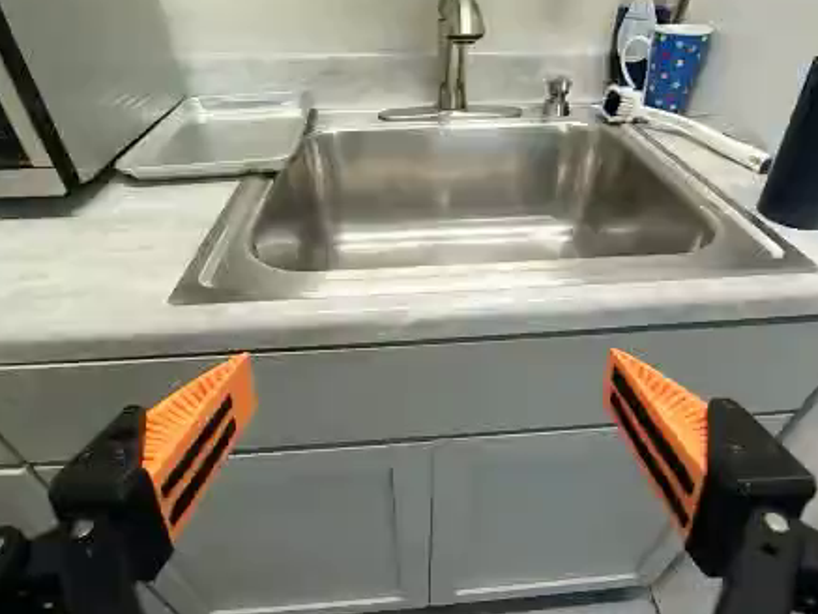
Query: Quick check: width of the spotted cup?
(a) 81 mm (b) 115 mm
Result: (a) 81 mm
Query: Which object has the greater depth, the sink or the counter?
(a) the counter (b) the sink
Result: (b) the sink
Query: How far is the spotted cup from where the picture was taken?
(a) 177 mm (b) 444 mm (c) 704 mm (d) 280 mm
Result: (c) 704 mm
